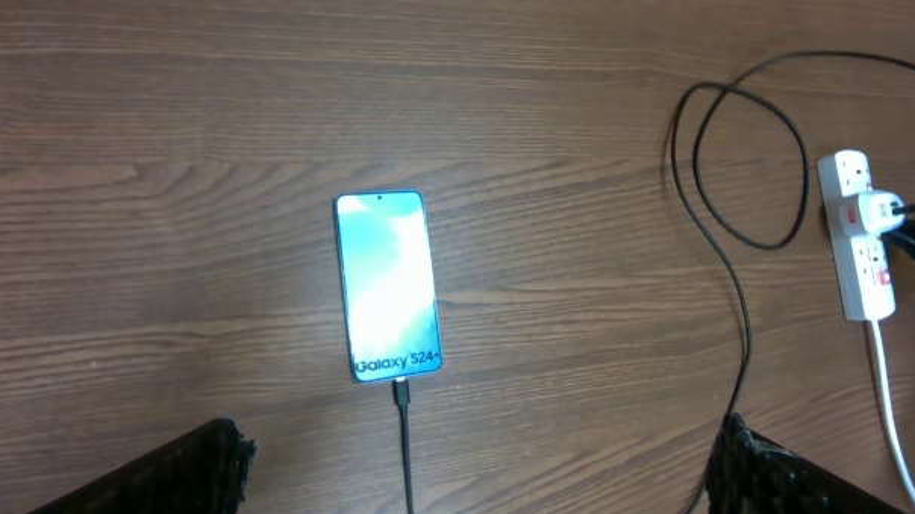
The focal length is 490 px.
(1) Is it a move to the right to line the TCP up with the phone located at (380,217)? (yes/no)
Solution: no
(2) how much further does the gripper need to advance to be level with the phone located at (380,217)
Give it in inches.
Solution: 12.7 in
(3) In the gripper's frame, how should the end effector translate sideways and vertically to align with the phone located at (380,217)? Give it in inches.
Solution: left by 3.4 in, then down by 2.7 in
